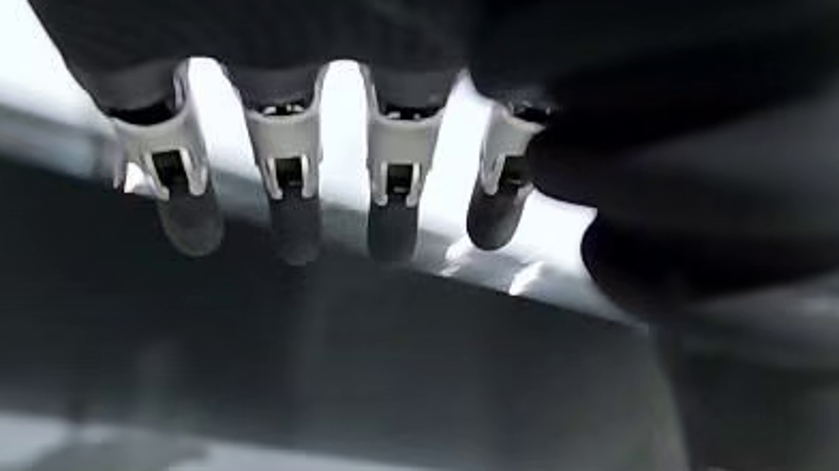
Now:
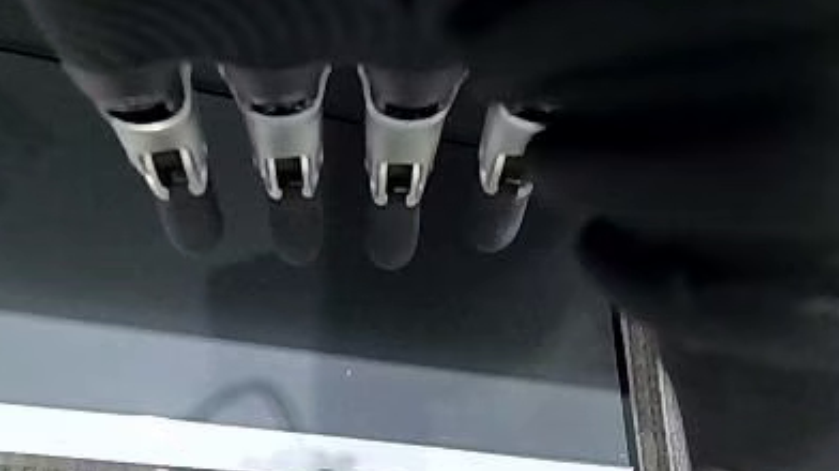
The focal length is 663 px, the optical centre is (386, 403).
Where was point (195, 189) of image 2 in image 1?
on the gripper
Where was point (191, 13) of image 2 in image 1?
on the gripper
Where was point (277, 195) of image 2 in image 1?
on the gripper
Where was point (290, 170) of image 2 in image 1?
on the gripper
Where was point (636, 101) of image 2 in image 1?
on the gripper
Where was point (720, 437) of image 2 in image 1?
on the gripper
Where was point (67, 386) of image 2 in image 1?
out of view
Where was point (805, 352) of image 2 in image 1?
on the gripper
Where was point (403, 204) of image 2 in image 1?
on the gripper
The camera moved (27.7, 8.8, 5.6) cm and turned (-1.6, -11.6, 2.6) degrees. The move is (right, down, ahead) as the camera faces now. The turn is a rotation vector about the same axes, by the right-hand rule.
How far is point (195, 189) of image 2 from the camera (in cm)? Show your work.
Same point in image 1: it moves with the camera, so can't triangulate
Depth by eye ≈ 16.6 cm
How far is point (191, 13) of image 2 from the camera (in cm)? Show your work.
Same point in image 1: it moves with the camera, so can't triangulate
Depth by eye ≈ 7.7 cm
